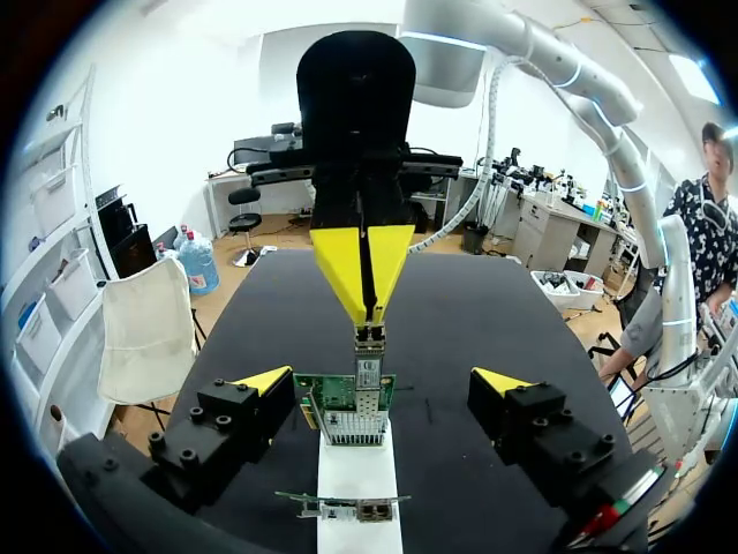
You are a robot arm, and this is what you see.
* **the network card at 340,392 range from camera (centimetres):** 15.1
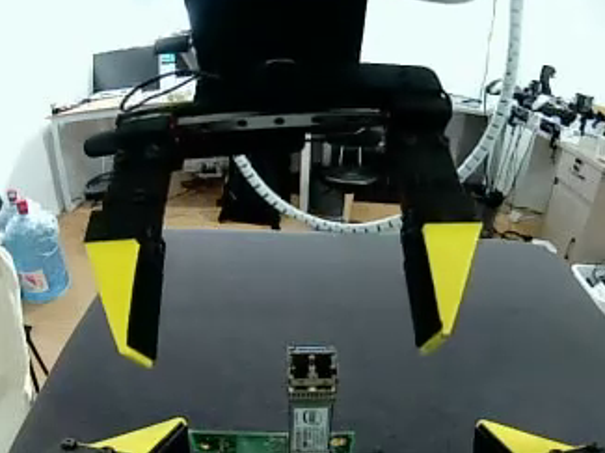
* **the spot at pixel 105,109 range from camera (centimetres):** 217.0
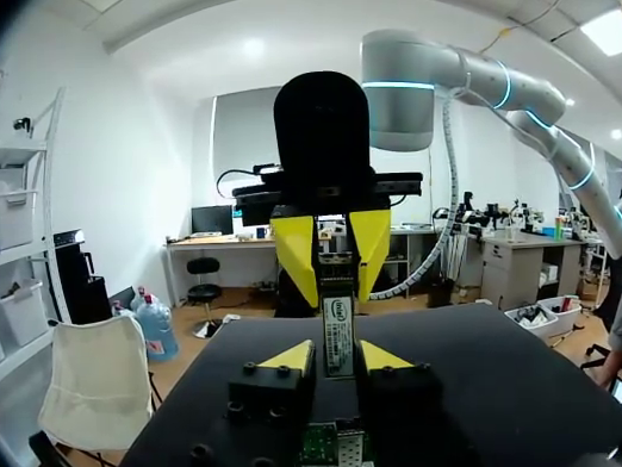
* **the optical module at 337,330 range from camera (centimetres):** 9.8
